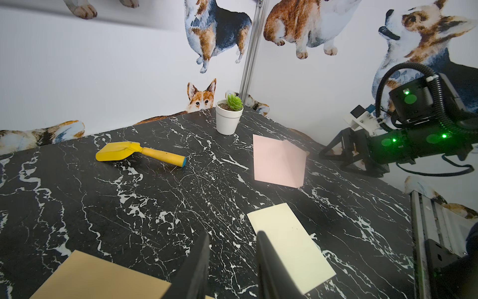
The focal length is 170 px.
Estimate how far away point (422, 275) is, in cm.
31.4
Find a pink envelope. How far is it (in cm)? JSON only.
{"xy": [279, 159], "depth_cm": 51.3}
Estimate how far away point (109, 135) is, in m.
0.456
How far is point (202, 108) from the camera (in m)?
0.722
